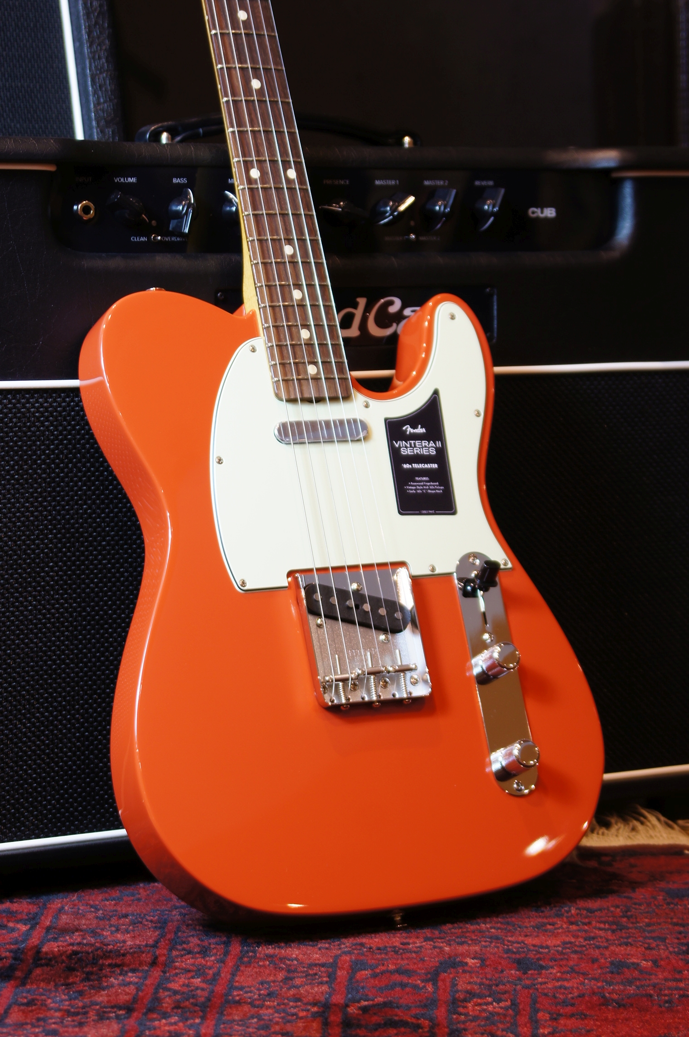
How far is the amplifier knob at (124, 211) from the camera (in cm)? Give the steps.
Edges: (106, 204), (148, 220)
True span ≈ 2.9 cm
Span in the image = √((148 - 106)² + (220 - 204)²) = 45 px
Focal length ≈ 2600 px
Distance from the camera = focal length · true span / span in the image = 2600 · 2.9 / 45 = 167.6 cm
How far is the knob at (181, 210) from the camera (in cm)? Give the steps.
Edges: (185, 188), (184, 233)
True span ≈ 3.0 cm
Span in the image = √((185 - 184)² + (233 - 188)²) = 45 px
Distance from the camera = focal length · true span / span in the image = 2600 · 3.0 / 45 = 173.3 cm
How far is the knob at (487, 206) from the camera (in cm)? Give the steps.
Edges: (498, 187), (478, 230)
True span ≈ 3.3 cm
Span in the image = √((498 - 478)² + (230 - 187)²) = 47 px
Distance from the camera = focal length · true span / span in the image = 2600 · 3.3 / 47 = 182.6 cm
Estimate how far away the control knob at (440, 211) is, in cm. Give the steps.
Edges: (452, 188), (428, 230)
True span ≈ 3.3 cm
Span in the image = √((452 - 428)² + (230 - 188)²) = 48 px
Distance from the camera = focal length · true span / span in the image = 2600 · 3.3 / 48 = 178.8 cm
